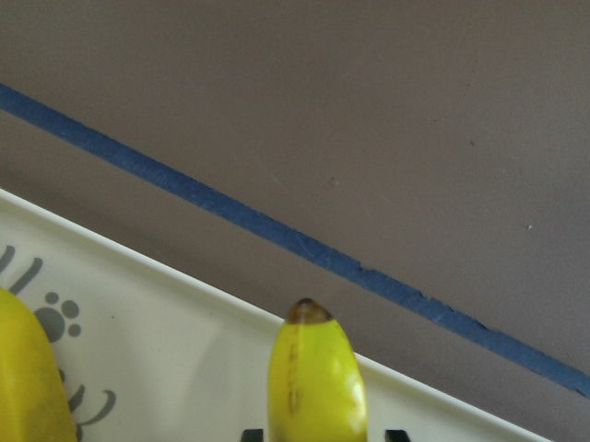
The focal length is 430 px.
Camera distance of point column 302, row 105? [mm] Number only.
197
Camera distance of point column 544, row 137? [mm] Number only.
212
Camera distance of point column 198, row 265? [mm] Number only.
183
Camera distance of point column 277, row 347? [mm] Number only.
133
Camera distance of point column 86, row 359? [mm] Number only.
172
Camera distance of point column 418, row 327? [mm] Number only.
192
